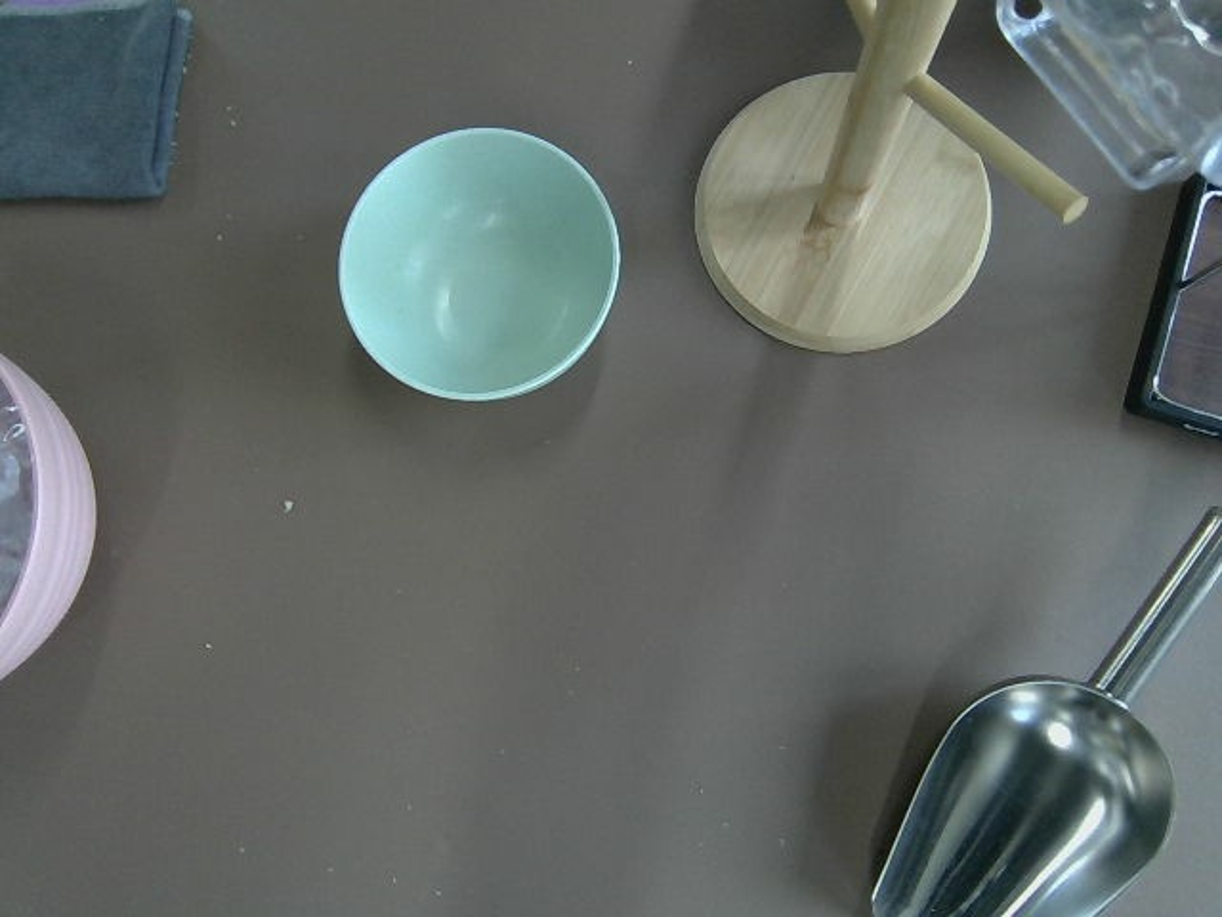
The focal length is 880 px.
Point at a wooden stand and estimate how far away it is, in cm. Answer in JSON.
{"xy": [846, 237], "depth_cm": 45.0}
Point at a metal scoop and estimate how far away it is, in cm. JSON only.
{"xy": [1041, 807], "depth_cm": 38.9}
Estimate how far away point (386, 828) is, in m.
0.433
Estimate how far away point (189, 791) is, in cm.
44.3
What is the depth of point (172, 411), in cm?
47.6
